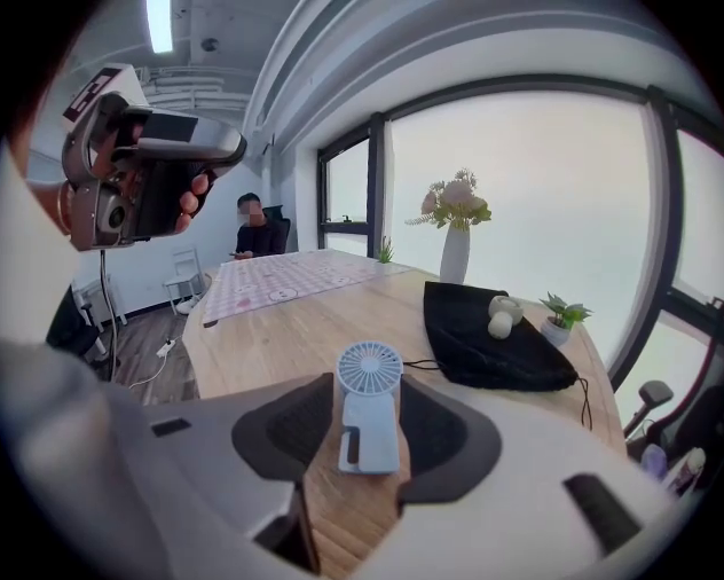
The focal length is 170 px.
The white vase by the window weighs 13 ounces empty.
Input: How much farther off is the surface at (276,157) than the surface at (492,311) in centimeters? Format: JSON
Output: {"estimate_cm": 159.9}
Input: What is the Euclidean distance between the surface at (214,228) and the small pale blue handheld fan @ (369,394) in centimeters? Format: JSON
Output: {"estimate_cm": 288.4}
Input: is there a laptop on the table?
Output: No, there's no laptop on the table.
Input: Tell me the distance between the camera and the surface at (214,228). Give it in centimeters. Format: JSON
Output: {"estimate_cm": 193.0}
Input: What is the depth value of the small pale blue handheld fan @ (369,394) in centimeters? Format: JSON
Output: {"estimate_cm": 14.4}
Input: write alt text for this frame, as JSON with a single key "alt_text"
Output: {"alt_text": "Wrist-camera view of a gripper over a wooden table with a small fan between its jaws, a black drawstring bag, plants and a vase of flowers by bright windows"}
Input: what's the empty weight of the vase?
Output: 13 ounces
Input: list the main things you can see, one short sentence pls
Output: There's a small fan, a black drawstring bag, a vase of flowers, potted plants, a checkered cloth, a wooden table, a second handheld device and a seated person.
